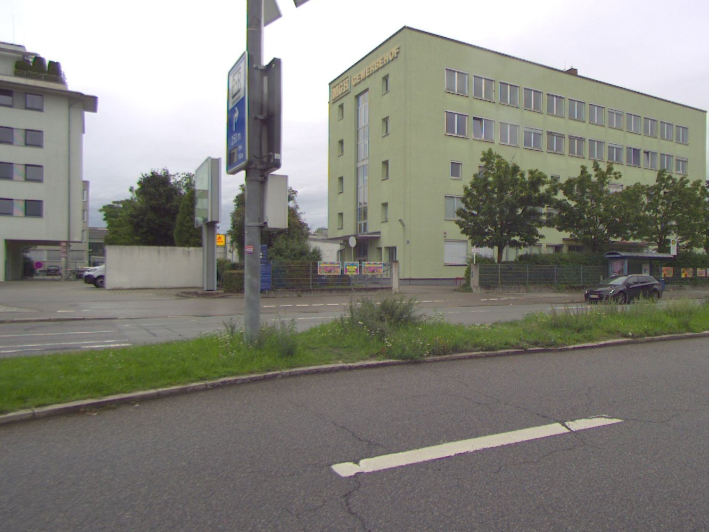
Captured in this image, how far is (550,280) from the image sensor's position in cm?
3297

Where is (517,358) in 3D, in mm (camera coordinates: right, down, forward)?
(2500, 1368, 7870)

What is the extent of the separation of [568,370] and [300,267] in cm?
1956

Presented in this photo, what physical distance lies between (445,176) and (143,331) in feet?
106

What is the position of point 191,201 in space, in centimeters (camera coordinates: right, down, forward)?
(-1081, -414, 3614)

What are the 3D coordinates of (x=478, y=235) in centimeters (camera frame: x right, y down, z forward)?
(767, -184, 3172)

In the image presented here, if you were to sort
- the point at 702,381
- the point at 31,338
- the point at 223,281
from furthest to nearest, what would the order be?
the point at 223,281, the point at 31,338, the point at 702,381

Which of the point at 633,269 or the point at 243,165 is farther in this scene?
the point at 633,269

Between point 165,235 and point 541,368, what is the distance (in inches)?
1505

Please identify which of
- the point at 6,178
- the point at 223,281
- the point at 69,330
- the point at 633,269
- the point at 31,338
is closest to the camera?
the point at 31,338

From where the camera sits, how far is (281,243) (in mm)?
25841

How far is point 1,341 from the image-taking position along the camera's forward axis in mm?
10675

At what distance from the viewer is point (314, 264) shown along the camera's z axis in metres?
26.0

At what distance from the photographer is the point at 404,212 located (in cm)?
3956

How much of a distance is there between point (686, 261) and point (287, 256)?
109 feet

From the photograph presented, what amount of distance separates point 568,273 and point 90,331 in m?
29.6

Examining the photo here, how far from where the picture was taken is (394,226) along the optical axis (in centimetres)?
4036

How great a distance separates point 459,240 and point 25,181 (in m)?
34.9

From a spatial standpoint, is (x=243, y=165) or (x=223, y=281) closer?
(x=243, y=165)

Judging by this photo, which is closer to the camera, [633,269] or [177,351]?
[177,351]

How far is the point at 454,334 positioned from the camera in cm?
841

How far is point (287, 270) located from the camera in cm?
2543

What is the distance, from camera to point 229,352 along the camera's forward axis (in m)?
7.11
